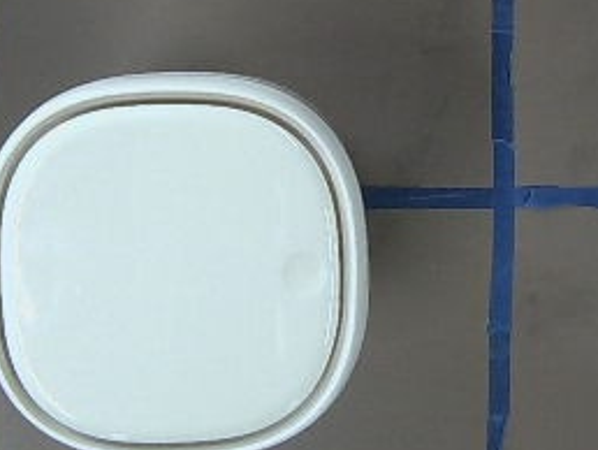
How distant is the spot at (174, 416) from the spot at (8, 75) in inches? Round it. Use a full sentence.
The estimated distance from the spot at (174, 416) to the spot at (8, 75) is 8 inches.
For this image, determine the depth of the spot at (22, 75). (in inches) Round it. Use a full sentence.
The distance between the lens and the spot at (22, 75) is 19 inches.
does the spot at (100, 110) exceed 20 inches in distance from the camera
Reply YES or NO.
NO.
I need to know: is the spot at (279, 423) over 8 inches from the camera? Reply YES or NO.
YES.
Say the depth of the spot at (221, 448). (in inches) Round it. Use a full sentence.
From the lens, the spot at (221, 448) is about 15 inches away.
